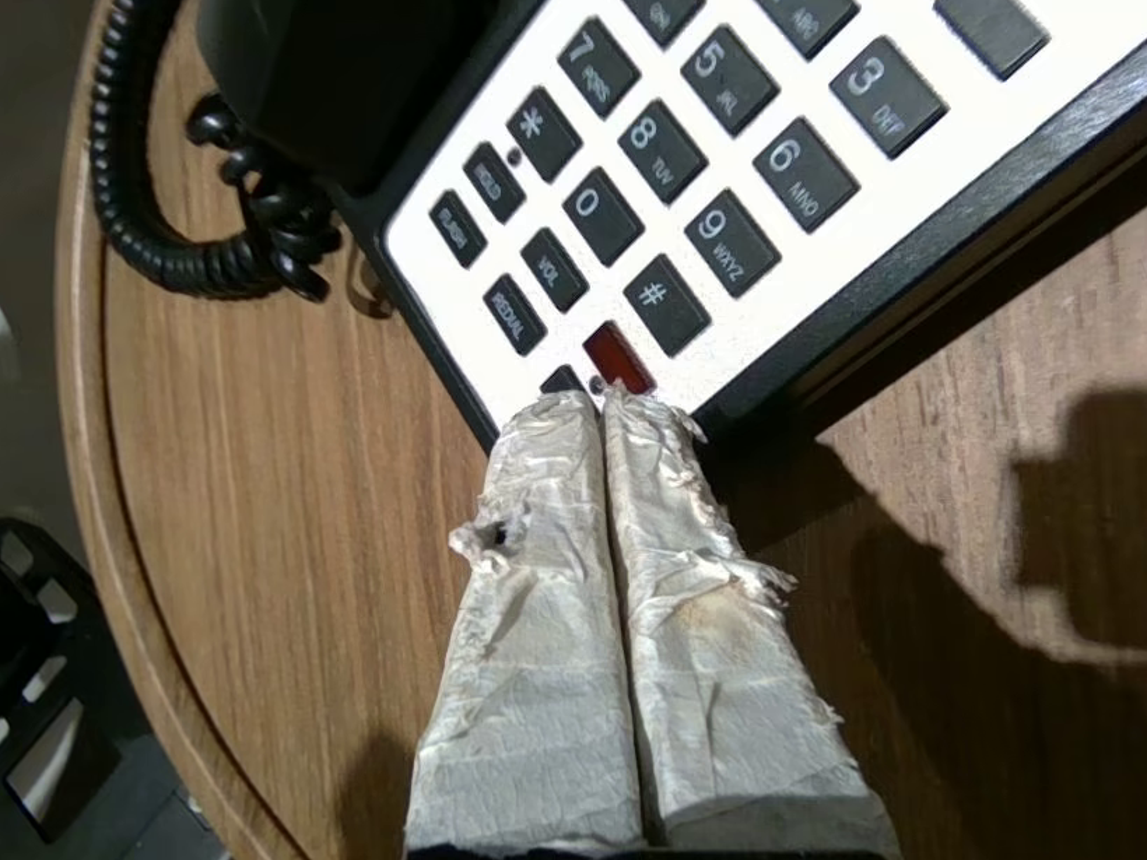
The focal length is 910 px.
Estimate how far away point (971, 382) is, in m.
0.16
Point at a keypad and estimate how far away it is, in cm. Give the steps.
Location: (666, 158)
Edge pixels: (636, 117), (686, 183)
Size in the image = √((686 − 636)² + (183 − 117)²) = 83 px
True size ≈ 1.4 cm
Distance from the camera = focal length × true size / size in the image = 910 × 1.4 / 83 = 15.3 cm
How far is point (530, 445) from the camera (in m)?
0.11
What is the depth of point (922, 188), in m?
0.13
